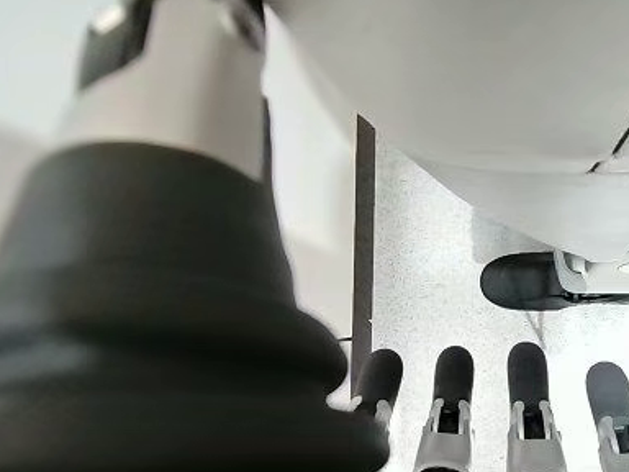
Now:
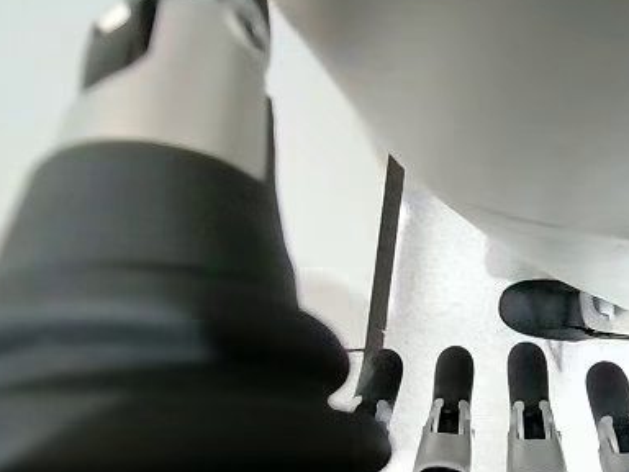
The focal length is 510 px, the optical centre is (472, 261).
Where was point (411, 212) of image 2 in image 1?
[385, 197]
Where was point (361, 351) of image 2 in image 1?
[349, 340]
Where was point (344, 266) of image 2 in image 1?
[323, 256]
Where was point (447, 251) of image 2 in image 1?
[425, 233]
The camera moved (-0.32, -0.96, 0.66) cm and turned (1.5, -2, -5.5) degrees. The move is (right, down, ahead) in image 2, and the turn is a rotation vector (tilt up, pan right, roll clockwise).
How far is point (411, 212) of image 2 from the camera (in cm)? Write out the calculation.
Match in image 1: (385, 197)
Lens distortion: small
With the camera's turn undone = (385, 197) rotated by (-1.5, 2, 5.5) degrees = (409, 204)
Disparity in y = 204 - 212 = -8 px, too small to triangulate
Depth by eye ≈ 60.8 cm
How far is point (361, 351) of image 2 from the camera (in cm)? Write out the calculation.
Match in image 1: (349, 340)
Lens distortion: small
With the camera's turn undone = (349, 340) rotated by (-1.5, 2, 5.5) degrees = (360, 342)
Disparity in y = 342 - 351 = -9 px, too small to triangulate
Depth by eye ≈ 56.0 cm
